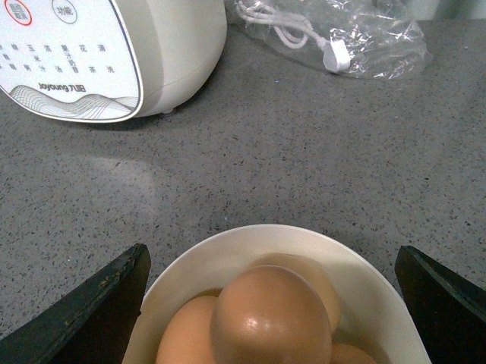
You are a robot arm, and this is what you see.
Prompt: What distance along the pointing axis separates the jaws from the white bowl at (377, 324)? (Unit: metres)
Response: 0.007 metres

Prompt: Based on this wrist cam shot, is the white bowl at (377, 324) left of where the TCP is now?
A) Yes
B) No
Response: B) No

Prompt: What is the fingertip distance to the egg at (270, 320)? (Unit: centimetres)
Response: 2.1 centimetres

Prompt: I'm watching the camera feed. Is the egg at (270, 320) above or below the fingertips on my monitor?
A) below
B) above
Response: A) below

